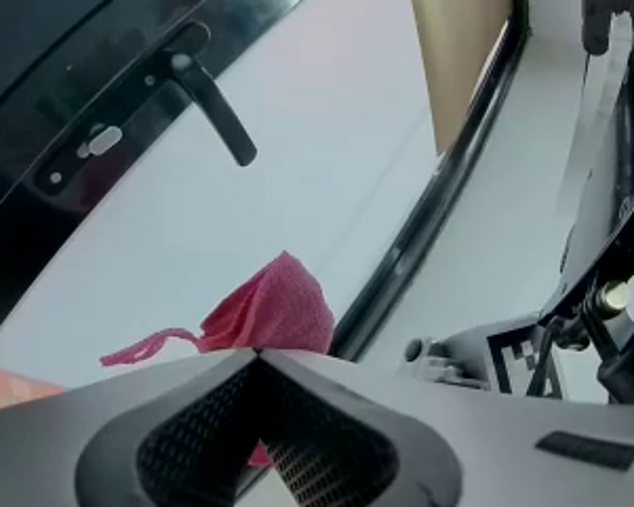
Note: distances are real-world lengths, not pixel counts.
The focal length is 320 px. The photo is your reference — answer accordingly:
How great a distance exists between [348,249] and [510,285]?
22.23 inches

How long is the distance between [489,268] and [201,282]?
0.857 metres

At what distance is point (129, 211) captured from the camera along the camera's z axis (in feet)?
0.917

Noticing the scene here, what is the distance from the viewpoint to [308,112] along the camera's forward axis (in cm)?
40.8

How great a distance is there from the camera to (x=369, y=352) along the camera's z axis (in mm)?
949

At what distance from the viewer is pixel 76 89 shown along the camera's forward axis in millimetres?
160

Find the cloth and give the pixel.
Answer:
(270, 303)

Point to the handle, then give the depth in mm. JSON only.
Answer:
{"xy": [209, 106], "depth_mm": 247}

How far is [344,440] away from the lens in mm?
77

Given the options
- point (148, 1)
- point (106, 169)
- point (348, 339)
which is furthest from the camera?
point (348, 339)

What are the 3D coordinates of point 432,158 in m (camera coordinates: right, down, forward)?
(0.326, -0.250, 0.842)

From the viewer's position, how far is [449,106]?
76.4cm

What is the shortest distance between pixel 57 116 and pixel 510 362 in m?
0.328

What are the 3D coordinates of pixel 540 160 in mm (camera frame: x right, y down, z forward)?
(766, -275, 960)

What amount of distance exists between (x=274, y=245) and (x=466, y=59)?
73.5 cm

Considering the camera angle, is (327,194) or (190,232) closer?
(190,232)

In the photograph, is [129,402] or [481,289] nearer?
[129,402]

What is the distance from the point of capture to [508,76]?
1016mm

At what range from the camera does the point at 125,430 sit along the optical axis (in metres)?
0.058
